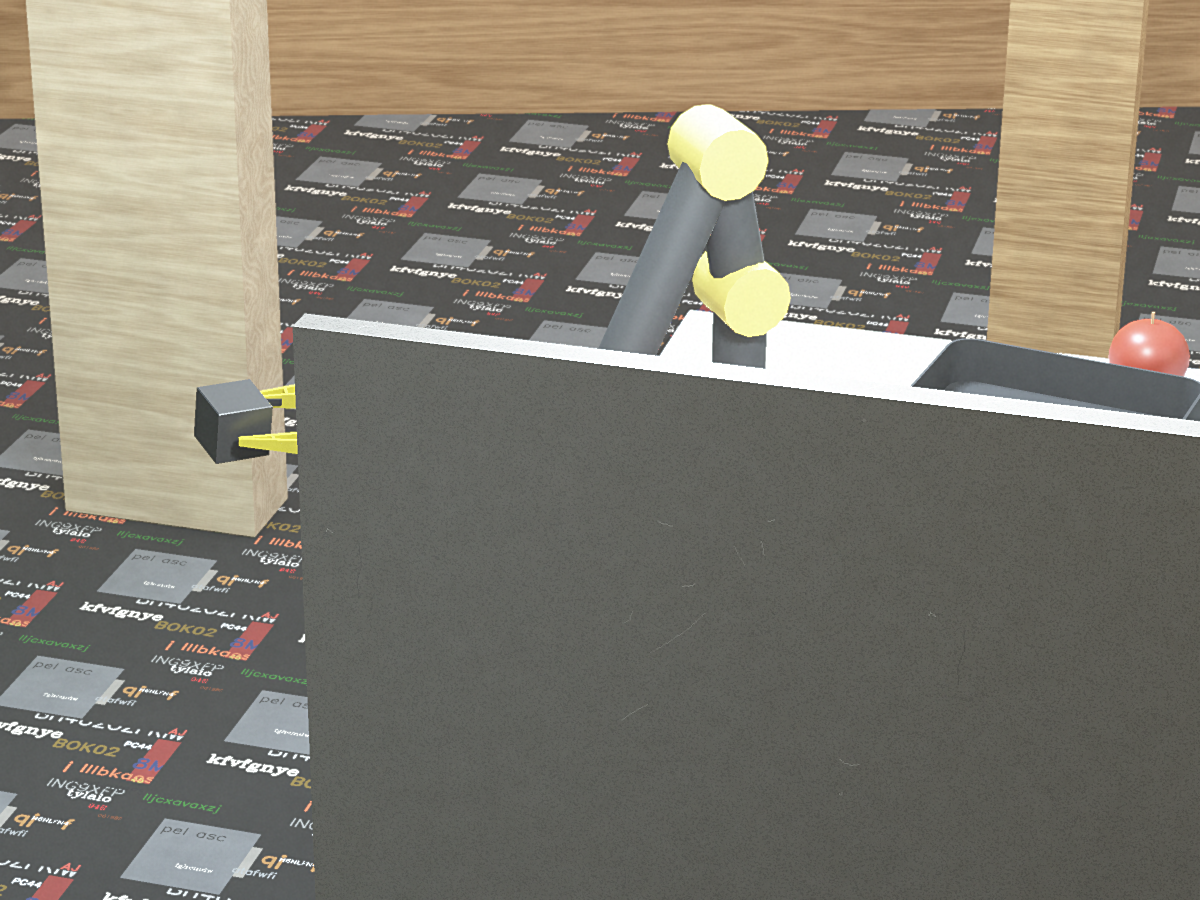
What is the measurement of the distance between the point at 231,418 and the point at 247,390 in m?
0.036

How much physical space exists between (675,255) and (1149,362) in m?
0.463

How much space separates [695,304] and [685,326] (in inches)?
85.29

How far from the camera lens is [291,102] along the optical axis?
5.599 m

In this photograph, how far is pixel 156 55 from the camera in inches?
148.63

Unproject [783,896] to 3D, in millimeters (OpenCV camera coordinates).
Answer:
(110, 269, 1785)

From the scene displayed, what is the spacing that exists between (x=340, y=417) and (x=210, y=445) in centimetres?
48.7

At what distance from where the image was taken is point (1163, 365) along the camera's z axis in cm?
247.6

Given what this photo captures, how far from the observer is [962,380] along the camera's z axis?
2524 mm

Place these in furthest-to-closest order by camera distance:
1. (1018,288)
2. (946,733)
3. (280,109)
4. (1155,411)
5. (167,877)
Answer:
(280,109) > (1018,288) > (167,877) > (1155,411) > (946,733)

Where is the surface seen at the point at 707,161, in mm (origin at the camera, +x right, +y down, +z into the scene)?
(81, -217, 2236)

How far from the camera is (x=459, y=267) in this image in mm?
4933

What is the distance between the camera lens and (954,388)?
98.81 inches

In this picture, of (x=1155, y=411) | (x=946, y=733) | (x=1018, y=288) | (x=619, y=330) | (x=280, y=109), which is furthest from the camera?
(x=280, y=109)

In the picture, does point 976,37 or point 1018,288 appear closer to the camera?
point 1018,288

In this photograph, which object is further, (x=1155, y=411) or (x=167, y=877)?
(x=167, y=877)

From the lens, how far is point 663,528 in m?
1.701

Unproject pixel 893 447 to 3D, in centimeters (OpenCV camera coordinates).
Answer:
(16.2, -0.1, 164.0)

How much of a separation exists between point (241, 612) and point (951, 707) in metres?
2.262

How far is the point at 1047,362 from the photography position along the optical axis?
2.487 meters

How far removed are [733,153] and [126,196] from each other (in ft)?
5.862

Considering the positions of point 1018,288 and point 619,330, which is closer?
point 619,330

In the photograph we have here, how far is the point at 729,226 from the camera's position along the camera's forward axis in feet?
7.478
